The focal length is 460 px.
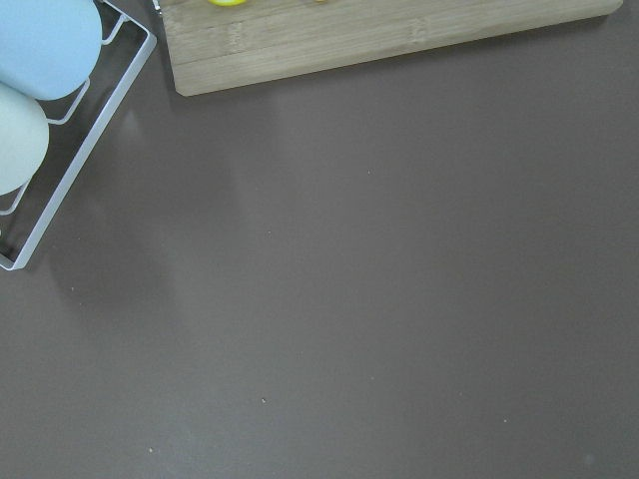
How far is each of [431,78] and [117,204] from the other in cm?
27.5

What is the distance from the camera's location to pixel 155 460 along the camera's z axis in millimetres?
407

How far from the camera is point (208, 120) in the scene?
0.377 meters

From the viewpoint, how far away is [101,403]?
0.407 metres

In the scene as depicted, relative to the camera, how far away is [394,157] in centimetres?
36.5

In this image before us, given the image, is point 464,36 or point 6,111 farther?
point 464,36

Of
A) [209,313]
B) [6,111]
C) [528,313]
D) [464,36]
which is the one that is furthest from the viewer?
[209,313]

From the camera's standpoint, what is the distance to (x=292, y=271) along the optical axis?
1.250 ft

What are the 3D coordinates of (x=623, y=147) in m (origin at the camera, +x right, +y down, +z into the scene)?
(0.229, -0.072, 0.349)

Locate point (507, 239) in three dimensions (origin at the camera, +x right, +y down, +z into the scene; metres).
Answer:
(0.147, -0.002, 0.363)

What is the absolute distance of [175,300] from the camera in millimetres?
393

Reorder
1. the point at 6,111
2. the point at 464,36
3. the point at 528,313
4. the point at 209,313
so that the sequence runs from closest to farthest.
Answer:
1. the point at 6,111
2. the point at 464,36
3. the point at 528,313
4. the point at 209,313

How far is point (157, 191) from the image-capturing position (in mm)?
386

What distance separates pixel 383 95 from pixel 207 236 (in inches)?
7.16

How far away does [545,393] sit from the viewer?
370 millimetres

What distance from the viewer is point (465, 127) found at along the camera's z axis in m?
0.358

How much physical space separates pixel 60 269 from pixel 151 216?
0.096 m

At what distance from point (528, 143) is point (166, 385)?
0.357 meters

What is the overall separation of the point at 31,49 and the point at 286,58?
0.166 m

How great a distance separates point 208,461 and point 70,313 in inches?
6.91

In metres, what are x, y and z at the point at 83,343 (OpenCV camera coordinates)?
(-0.206, 0.089, 0.404)

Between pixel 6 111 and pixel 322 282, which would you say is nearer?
pixel 6 111

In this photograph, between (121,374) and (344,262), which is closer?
(344,262)
